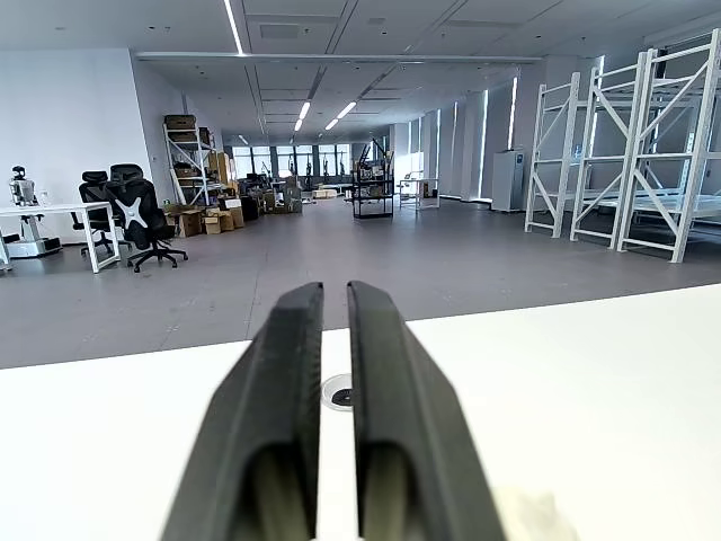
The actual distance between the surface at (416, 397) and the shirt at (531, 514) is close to 24.2 cm.
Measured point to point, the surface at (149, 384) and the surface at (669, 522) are 48.1 cm apart.
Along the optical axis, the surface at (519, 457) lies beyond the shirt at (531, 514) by 5.2 cm.
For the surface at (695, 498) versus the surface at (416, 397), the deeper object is the surface at (695, 498).
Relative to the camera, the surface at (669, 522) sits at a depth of 22.0 cm.
